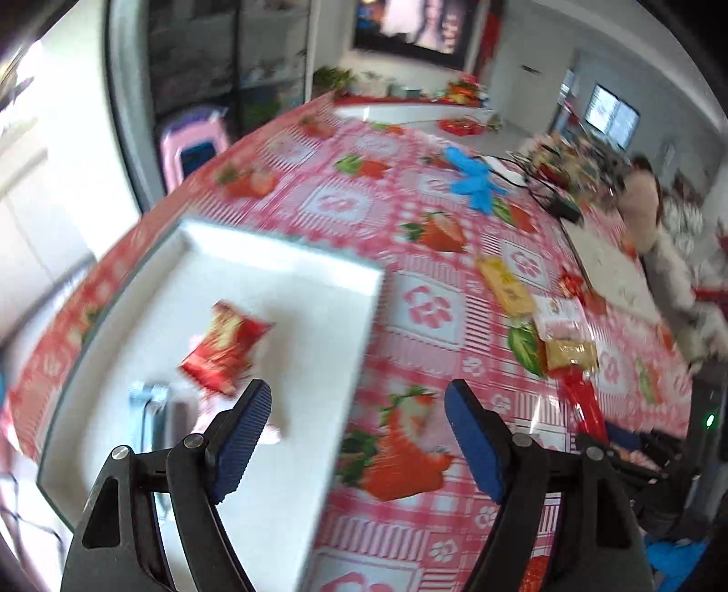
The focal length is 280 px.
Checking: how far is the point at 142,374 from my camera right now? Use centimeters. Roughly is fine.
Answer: Close to 17 cm.
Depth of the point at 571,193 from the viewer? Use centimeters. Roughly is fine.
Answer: Maybe 94 cm.
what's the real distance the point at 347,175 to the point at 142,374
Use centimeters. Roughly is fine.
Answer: Roughly 35 cm.
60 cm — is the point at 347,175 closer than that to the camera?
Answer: Yes
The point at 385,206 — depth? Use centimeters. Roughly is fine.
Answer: 33 cm.
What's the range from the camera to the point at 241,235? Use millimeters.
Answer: That's 225 mm.
